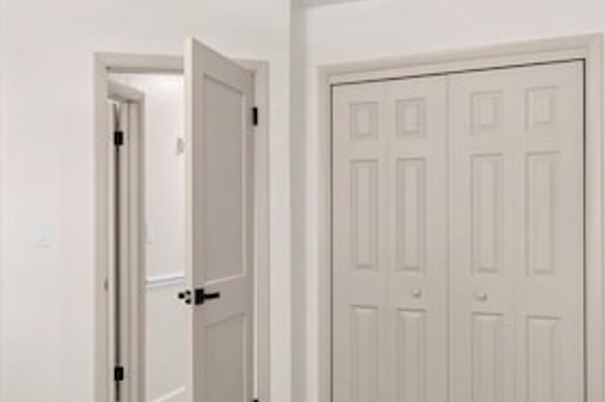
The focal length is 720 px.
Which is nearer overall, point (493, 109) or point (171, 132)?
point (493, 109)

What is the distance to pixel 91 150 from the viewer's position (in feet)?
10.7

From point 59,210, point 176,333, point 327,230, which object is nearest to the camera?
point 59,210

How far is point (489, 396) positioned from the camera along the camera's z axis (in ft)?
12.0

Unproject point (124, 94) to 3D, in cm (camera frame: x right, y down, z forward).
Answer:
(-103, -62, 403)

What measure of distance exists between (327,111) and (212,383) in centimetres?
157

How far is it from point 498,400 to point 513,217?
0.88 meters

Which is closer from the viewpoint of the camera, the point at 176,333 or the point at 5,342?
the point at 5,342

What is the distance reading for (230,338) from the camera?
3237 mm

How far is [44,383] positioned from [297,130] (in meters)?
1.76

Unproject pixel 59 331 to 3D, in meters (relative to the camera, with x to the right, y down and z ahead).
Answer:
(-1.14, 0.61, 3.21)

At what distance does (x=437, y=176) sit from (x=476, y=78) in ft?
1.63

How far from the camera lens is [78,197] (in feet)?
10.6

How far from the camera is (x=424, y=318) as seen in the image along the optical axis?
3747 millimetres

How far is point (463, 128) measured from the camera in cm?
370

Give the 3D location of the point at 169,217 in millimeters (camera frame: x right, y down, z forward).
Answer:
(-895, 109, 4719)

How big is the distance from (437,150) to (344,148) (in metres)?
0.46

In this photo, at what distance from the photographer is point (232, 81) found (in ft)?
10.7

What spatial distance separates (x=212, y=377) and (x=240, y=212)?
0.78 metres

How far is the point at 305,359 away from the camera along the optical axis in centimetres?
382

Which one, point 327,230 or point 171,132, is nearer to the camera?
point 327,230

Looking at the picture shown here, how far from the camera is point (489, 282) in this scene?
366cm

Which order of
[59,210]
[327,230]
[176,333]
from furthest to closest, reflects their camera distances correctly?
[176,333] → [327,230] → [59,210]
